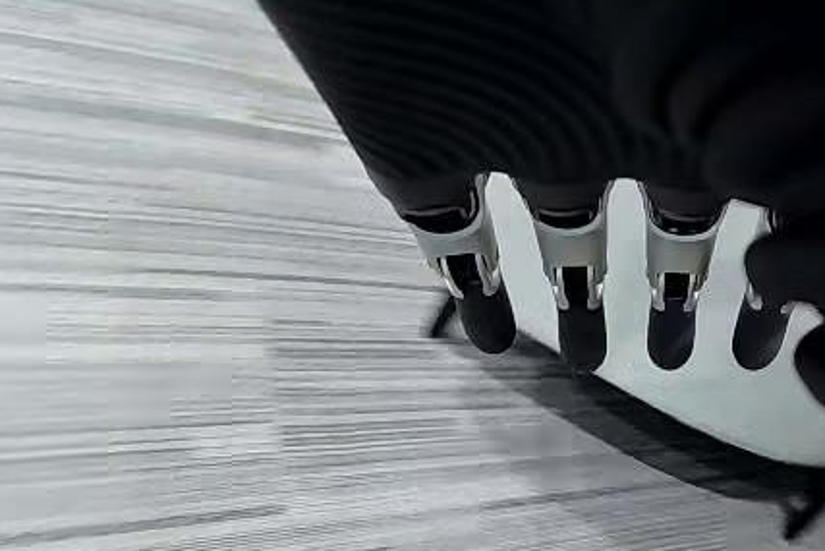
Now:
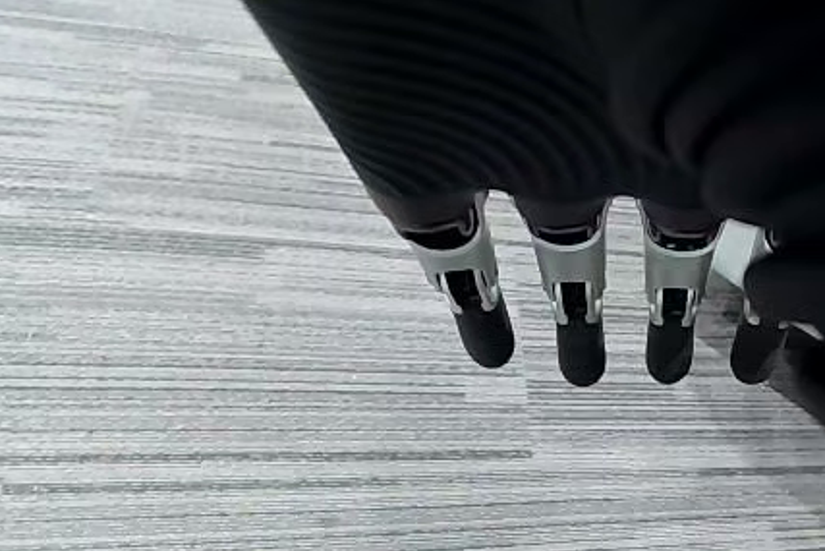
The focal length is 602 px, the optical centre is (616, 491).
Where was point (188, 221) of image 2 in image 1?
out of view
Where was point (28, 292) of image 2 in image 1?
out of view
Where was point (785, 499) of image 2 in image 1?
[576, 524]
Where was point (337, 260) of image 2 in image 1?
[25, 301]
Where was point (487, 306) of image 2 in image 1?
on the gripper
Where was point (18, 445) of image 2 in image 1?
out of view
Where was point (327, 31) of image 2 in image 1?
on the gripper
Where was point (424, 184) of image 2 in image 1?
on the gripper
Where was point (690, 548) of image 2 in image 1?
out of view
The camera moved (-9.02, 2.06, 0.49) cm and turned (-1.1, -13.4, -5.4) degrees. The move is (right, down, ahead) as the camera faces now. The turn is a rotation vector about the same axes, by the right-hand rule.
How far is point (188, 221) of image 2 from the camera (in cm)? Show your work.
Match in image 1: out of view, so can't triangulate
Estimated depth ≈ 69.3 cm
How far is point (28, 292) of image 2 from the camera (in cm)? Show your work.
Match in image 1: out of view, so can't triangulate
Estimated depth ≈ 61.6 cm
